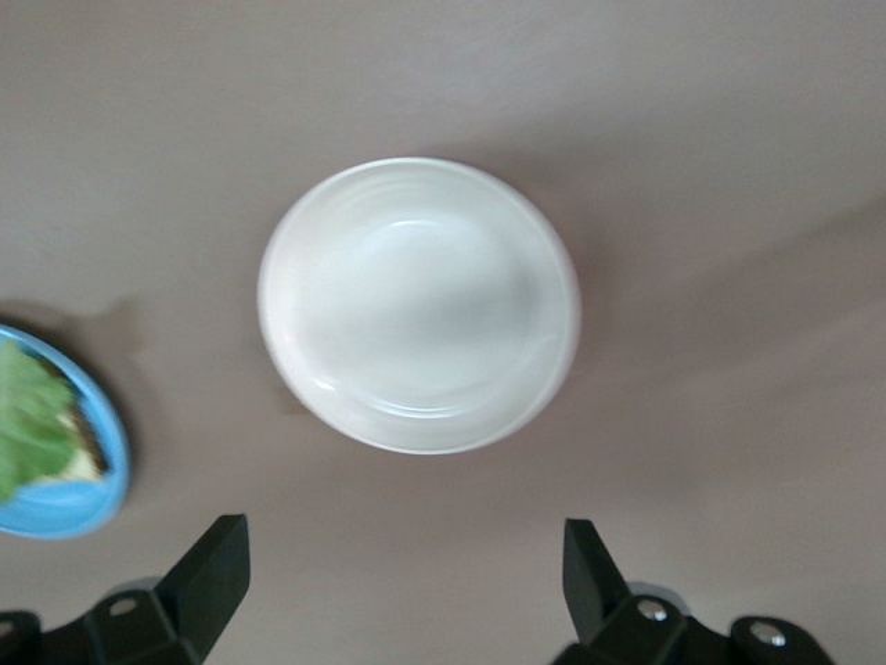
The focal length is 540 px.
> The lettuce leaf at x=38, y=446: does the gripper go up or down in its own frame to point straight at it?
Shift down.
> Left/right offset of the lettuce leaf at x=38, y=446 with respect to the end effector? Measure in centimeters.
About 30 cm left.
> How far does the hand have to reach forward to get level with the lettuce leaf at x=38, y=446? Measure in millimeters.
Roughly 239 mm ahead of the tips.
